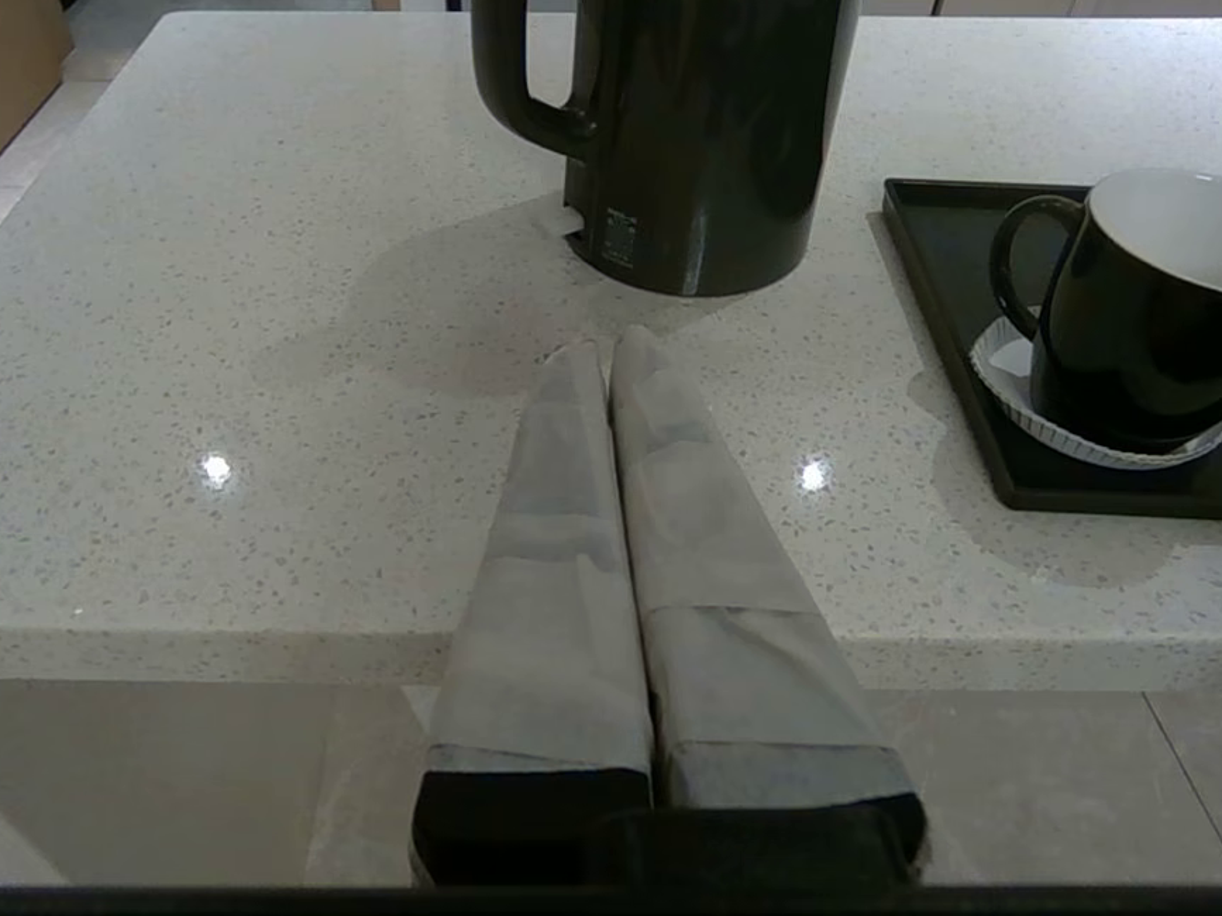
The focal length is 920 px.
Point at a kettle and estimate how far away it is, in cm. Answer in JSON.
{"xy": [705, 85], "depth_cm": 41.2}
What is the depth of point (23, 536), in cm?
36.7
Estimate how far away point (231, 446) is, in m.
0.402
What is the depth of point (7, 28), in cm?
251.4
